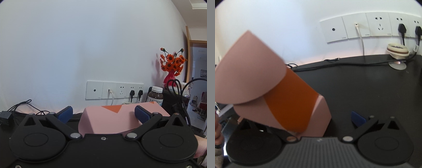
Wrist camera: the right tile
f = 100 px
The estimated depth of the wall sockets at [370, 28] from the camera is 243 mm.
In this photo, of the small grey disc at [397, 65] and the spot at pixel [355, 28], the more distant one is the spot at pixel [355, 28].
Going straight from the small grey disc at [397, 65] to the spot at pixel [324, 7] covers 305 mm.
